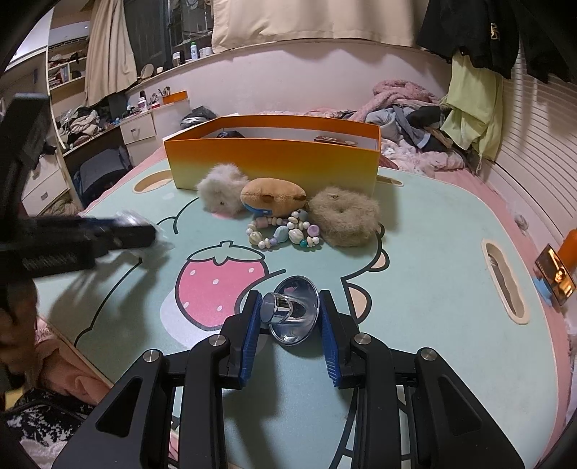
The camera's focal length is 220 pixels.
Depth-wise, of pixel 241,180 and pixel 145,176, the nearer is pixel 241,180.
From the look of it, pixel 300,153 is 18.0 centimetres from the camera.
Looking at pixel 232,156 and pixel 299,288, the one further back is pixel 232,156.
